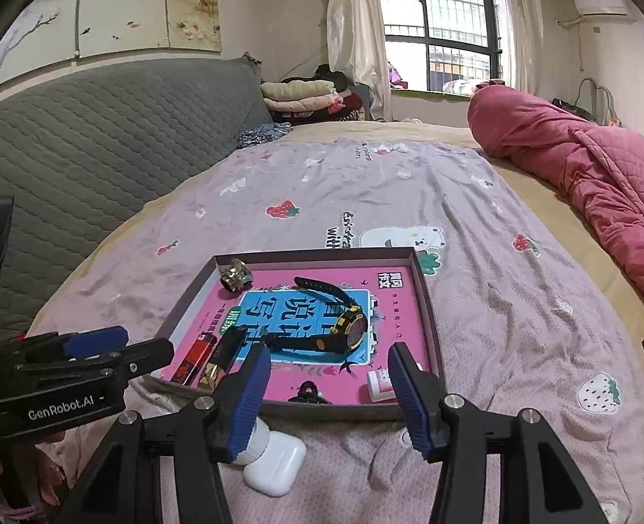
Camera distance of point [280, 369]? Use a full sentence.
The range from the camera to point [280, 369] is 25.4cm.

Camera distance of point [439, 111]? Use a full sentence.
The range from the camera to point [439, 111] is 233.6cm.

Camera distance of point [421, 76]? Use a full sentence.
The range from the camera to point [421, 76] is 266.8cm.

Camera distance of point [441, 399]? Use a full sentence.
The range from the camera to point [441, 399] is 7.2cm.

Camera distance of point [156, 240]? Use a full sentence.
The range from the camera to point [156, 240] is 53.4cm.

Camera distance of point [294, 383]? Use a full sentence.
The range from the camera to point [294, 383] is 23.9cm.

